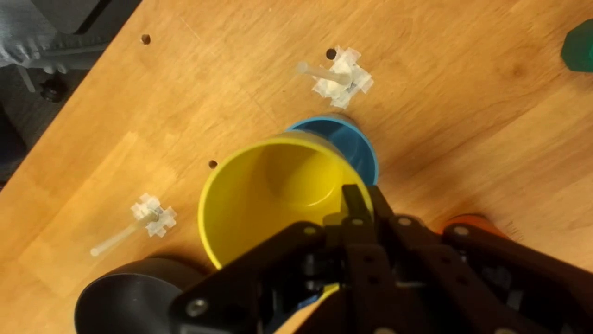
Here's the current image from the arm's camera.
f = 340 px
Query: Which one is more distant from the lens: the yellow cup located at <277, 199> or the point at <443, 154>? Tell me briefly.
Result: The point at <443, 154>.
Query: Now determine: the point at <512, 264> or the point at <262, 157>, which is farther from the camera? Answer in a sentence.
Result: The point at <262, 157> lies farther out.
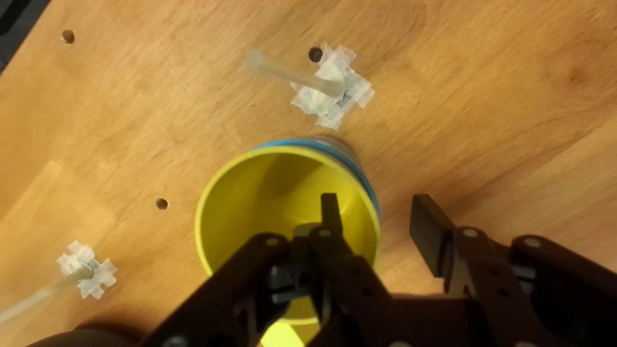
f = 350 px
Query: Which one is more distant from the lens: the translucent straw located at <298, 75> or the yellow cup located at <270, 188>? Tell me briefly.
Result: The yellow cup.
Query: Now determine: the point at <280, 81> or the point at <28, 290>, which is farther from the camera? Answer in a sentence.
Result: The point at <28, 290> lies farther out.
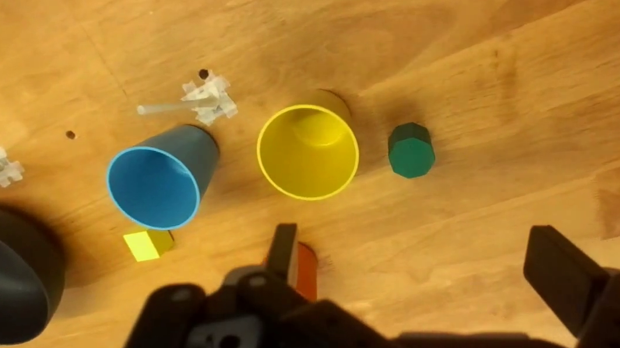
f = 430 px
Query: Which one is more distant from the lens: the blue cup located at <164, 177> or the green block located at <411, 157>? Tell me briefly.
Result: The blue cup.
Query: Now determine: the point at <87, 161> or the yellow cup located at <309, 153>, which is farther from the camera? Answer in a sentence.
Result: The point at <87, 161> lies farther out.
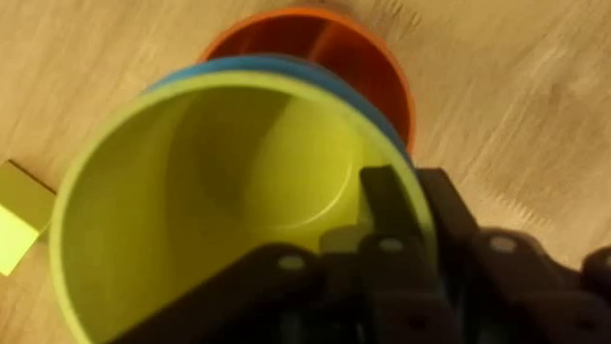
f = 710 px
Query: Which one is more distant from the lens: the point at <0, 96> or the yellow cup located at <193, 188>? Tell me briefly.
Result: The point at <0, 96>.
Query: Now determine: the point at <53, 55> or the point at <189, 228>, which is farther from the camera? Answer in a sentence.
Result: The point at <53, 55> lies farther out.
